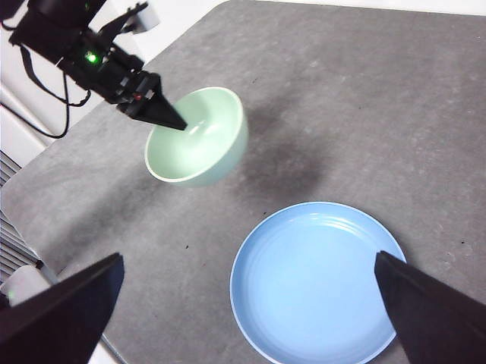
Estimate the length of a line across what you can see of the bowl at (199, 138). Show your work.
Actual size ~ 13.7 cm
Opposite edges: (159, 179), (240, 99)
Size in pixels = sqrt((240 - 159)**2 + (179 - 99)**2) = 114 px
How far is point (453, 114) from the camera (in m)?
0.497
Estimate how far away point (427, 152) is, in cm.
47.1
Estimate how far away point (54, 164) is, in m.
0.718
